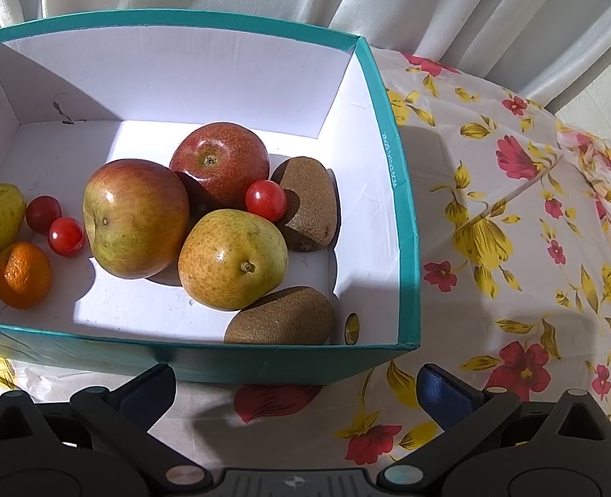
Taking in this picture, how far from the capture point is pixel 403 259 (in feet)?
0.510

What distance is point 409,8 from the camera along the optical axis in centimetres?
36.2

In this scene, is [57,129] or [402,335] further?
[57,129]

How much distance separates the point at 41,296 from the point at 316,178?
0.647 ft

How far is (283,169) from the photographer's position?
9.82 inches

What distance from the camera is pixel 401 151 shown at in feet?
0.566

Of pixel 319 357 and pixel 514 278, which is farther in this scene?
pixel 514 278

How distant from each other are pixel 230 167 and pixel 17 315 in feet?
0.574

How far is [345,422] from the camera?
0.214m

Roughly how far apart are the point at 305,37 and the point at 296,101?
0.060 m

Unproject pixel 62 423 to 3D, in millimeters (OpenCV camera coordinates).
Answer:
(-57, 40, 66)

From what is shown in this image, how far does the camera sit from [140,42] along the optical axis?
21.0 centimetres

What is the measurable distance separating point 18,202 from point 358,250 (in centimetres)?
22.4

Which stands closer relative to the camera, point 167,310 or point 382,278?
point 382,278

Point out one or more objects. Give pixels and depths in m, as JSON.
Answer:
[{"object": "tomatoes", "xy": [66, 235], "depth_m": 0.204}]

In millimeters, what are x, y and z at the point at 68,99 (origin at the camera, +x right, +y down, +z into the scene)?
(-194, -128, 244)

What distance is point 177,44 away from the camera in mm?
217

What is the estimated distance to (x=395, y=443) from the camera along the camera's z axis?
8.42 inches
